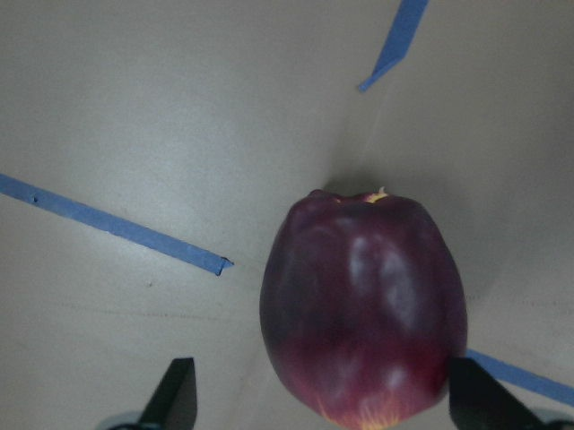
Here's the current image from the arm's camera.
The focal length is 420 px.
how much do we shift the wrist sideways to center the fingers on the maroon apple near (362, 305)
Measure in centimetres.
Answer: right by 1.2 centimetres
